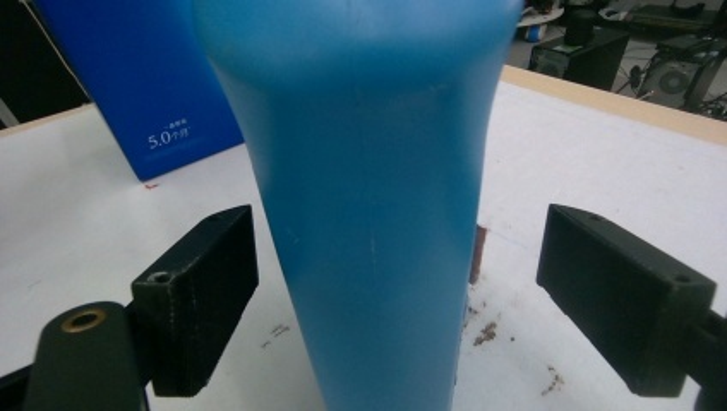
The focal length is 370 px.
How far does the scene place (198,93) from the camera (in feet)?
0.974

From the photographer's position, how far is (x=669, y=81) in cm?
129.6

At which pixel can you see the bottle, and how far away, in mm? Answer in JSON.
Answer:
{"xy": [369, 172], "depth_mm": 52}

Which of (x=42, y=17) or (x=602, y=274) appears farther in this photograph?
(x=42, y=17)

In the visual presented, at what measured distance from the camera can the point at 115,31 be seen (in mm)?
247

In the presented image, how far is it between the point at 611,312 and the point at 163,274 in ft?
0.290

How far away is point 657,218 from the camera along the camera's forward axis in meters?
0.231

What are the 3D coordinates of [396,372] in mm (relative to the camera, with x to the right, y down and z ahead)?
(6, 30, 67)

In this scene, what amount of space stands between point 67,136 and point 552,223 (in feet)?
1.527

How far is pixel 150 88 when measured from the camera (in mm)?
275

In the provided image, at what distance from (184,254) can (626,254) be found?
88 mm

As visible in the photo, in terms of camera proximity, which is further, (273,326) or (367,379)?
(273,326)

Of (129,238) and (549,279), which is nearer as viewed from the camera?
(549,279)

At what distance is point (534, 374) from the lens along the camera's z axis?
16.4cm

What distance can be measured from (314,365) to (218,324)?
0.072 feet

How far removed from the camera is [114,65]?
256mm

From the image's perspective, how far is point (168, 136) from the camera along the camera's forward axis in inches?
11.78

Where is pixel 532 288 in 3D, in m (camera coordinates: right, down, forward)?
(0.090, 0.045, 0.198)
